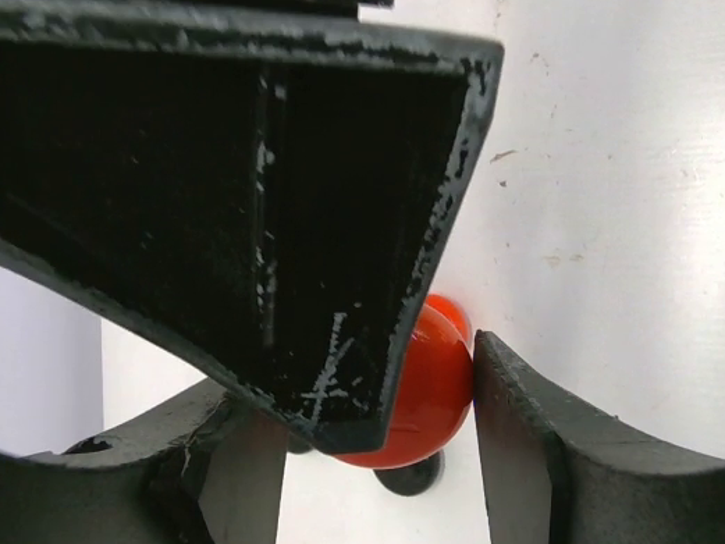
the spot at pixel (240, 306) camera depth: 0.08 meters
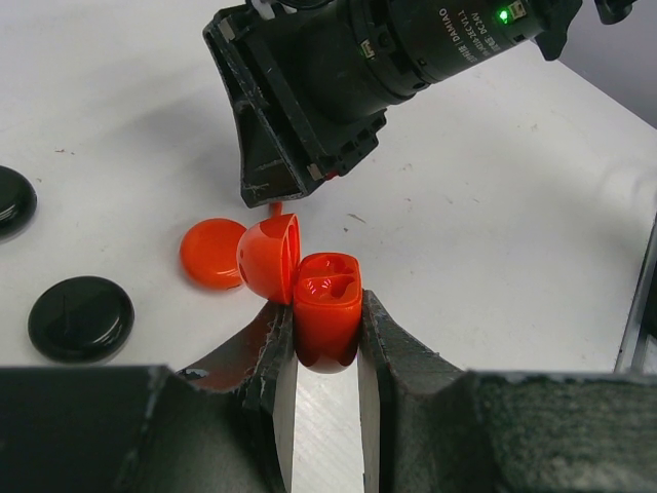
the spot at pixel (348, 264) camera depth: 0.13 meters
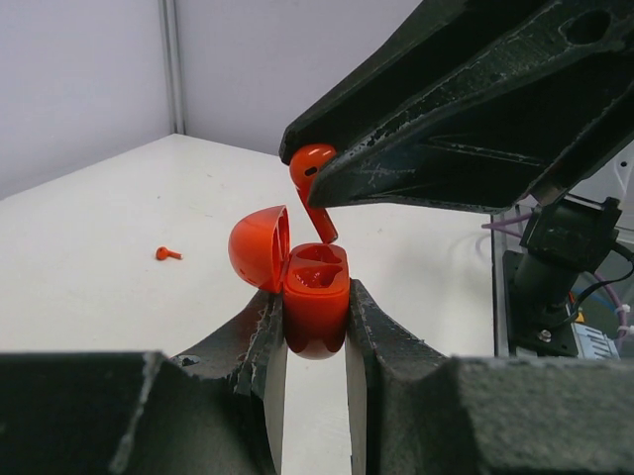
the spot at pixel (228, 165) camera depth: 0.76 meters
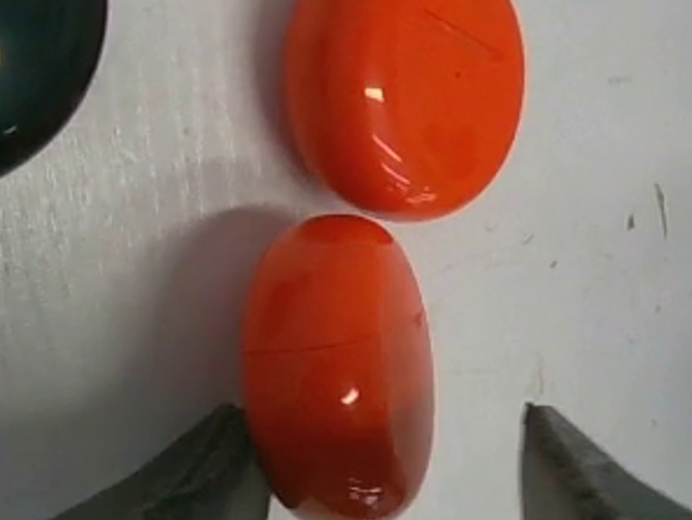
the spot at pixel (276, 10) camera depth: 0.15 meters
